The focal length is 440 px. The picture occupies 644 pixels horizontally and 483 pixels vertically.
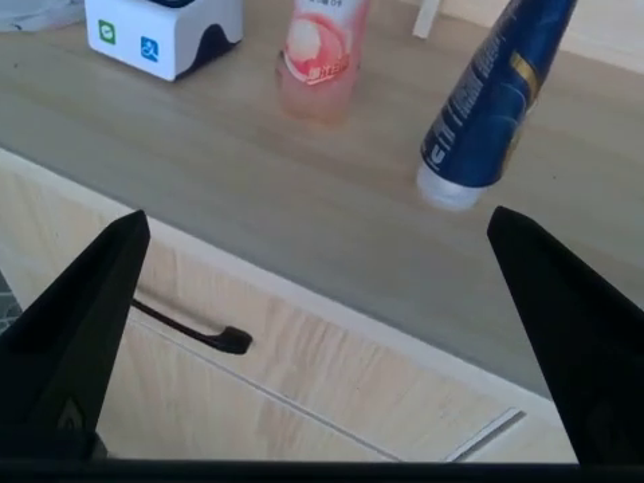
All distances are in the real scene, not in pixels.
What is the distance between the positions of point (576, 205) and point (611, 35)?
0.296m

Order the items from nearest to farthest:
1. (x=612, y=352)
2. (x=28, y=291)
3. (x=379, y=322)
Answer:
(x=612, y=352) → (x=379, y=322) → (x=28, y=291)

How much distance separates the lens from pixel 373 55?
460 millimetres

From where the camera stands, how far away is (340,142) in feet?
1.140

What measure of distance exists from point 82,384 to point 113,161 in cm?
23.8

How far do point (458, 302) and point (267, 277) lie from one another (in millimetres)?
114

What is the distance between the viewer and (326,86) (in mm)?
327

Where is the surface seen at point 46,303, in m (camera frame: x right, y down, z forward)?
(-0.053, 0.012, 0.079)

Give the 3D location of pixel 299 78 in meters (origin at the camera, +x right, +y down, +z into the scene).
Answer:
(-0.017, -0.121, 0.321)

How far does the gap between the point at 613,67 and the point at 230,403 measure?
0.574m

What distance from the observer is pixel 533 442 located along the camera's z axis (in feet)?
0.884

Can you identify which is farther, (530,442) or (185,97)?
(185,97)

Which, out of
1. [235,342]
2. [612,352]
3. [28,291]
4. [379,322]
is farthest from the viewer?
[28,291]

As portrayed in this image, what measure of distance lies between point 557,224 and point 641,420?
29.4 centimetres

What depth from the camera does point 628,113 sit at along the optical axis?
0.483 meters

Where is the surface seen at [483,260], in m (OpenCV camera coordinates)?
(0.105, 0.013, 0.295)

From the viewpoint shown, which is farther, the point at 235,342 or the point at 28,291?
the point at 28,291

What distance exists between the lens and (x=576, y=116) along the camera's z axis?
18.10 inches

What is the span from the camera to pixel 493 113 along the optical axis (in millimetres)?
248

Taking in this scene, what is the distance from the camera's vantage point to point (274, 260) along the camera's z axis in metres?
0.257

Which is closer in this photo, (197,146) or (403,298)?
(403,298)

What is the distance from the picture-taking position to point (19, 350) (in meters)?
0.071

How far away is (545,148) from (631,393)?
1.249ft
